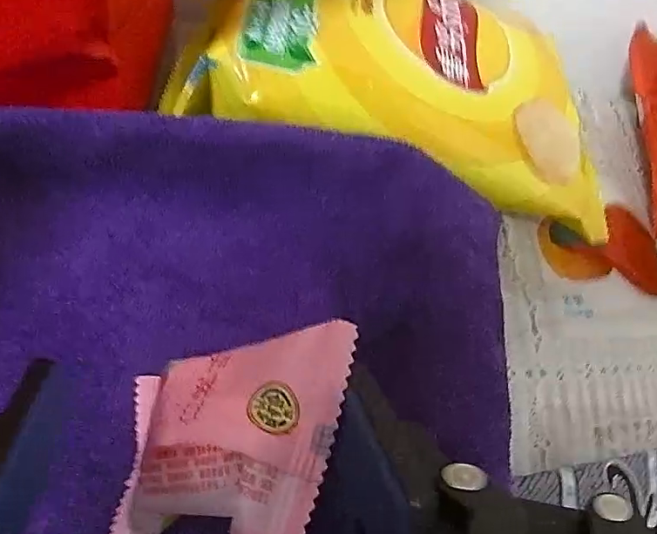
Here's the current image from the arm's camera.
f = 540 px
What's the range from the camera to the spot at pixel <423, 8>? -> approximately 21.0cm
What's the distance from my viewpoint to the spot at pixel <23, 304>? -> approximately 15.3cm
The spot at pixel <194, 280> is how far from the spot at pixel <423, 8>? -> approximately 14.8cm
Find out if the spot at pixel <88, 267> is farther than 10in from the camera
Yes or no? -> no
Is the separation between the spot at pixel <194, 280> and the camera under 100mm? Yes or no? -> no
